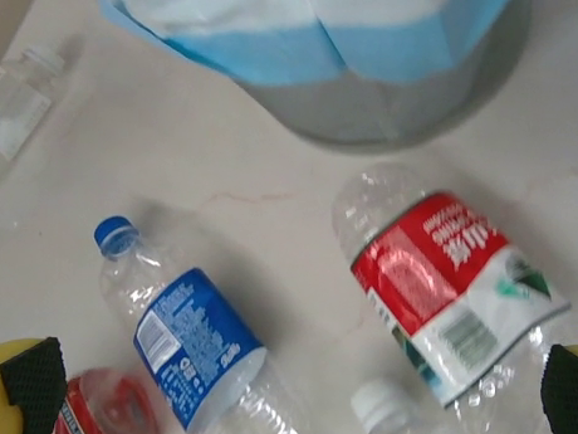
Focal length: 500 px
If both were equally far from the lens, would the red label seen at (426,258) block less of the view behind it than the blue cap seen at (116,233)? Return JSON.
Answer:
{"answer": "no"}
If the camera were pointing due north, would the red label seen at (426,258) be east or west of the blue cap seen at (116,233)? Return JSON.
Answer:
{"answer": "east"}
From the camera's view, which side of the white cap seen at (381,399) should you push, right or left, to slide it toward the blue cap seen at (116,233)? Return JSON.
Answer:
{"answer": "right"}
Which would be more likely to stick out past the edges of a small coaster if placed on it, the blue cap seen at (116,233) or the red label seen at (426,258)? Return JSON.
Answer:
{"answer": "the red label"}
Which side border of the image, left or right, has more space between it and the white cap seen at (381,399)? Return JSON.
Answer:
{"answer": "left"}
